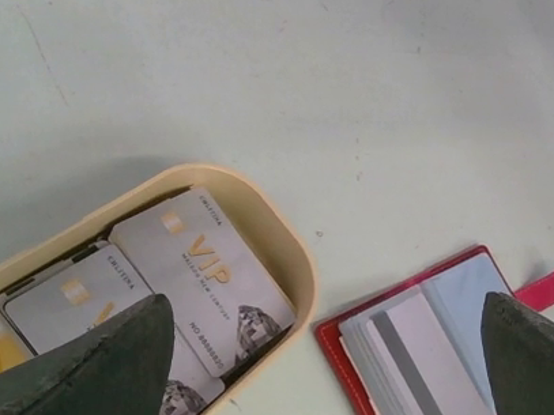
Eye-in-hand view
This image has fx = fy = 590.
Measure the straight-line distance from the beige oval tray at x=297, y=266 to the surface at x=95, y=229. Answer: 3.9 in
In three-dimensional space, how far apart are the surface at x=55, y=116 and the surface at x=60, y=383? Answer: Best guess: 10.3 in.
